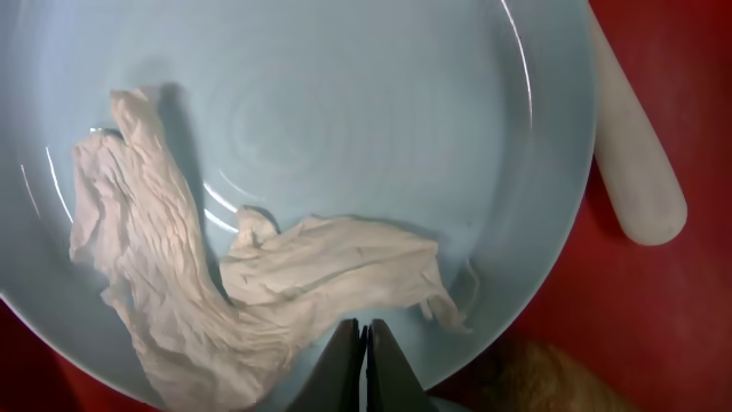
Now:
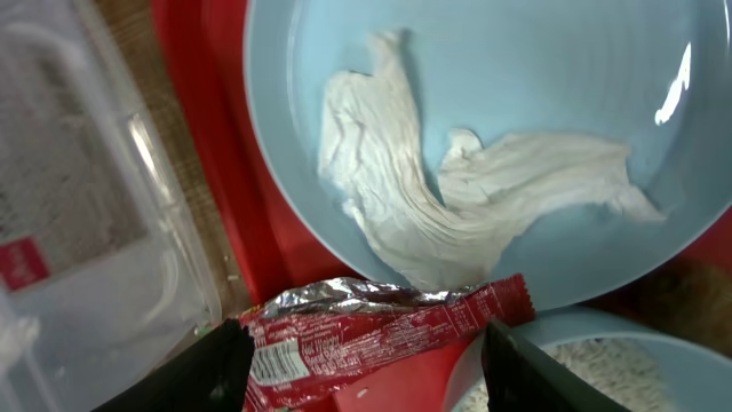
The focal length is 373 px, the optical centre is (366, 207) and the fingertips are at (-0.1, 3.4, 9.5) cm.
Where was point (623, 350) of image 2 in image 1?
out of view
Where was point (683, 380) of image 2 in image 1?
out of view
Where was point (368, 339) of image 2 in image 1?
out of view
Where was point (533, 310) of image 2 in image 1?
out of view
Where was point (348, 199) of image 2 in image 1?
[107, 290]
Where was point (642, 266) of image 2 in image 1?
[460, 360]
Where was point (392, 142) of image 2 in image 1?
[159, 223]
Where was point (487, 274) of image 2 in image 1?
[266, 391]
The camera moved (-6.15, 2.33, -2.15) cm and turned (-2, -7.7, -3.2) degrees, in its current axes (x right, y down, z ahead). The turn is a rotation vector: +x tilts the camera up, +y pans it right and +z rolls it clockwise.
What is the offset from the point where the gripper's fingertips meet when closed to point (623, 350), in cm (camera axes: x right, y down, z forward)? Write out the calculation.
Match in image 1: out of view, so can't triangulate
Depth: about 13.4 cm
Right of the camera: about 9.4 cm
Down from the camera: about 5.2 cm
From the fingertips = (right, down, depth) - fingertips = (9.4, 5.2, 13.4) - (-0.1, 3.4, 9.5) = (9.5, 1.8, 3.9) cm
Would closing now pinch that exact spot? no
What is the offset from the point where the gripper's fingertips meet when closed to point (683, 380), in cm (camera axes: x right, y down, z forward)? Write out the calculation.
Match in image 1: out of view, so can't triangulate
Depth: about 13.1 cm
Right of the camera: about 11.3 cm
Down from the camera: about 6.2 cm
From the fingertips = (right, down, depth) - fingertips = (11.3, 6.2, 13.1) - (-0.1, 3.4, 9.5) = (11.4, 2.8, 3.6) cm
Would closing now pinch that exact spot? no
